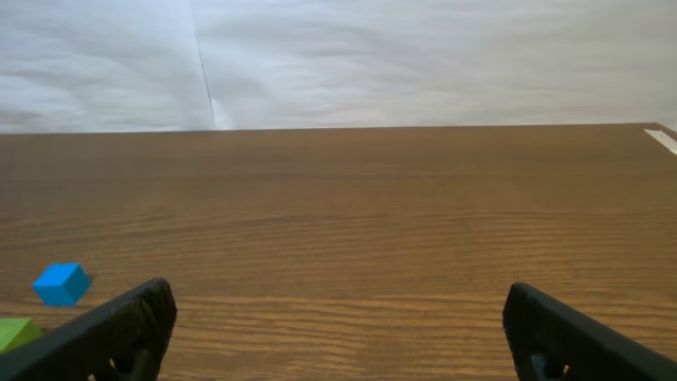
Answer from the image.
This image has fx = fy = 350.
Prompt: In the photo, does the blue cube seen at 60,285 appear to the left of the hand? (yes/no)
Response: Yes

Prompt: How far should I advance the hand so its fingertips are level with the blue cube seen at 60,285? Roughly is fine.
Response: About 15 centimeters

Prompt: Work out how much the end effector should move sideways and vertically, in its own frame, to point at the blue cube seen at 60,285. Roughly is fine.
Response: Left: 24 centimeters, then down: 14 centimeters

